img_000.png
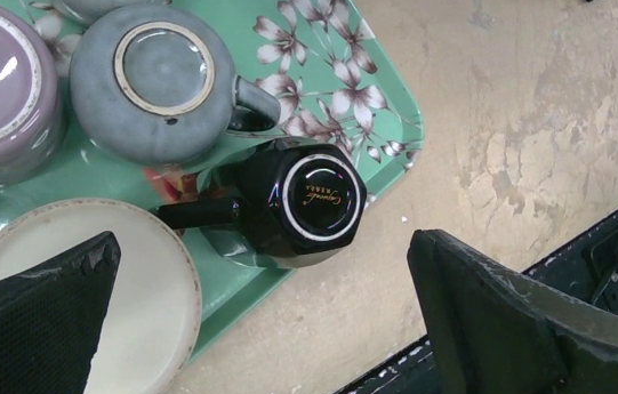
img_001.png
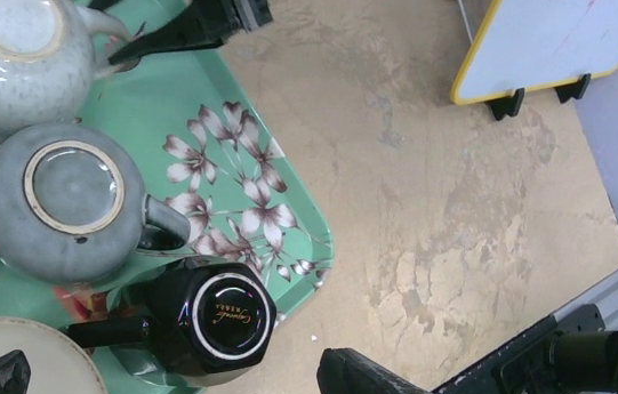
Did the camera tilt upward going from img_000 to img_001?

yes

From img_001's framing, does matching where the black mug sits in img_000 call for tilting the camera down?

yes

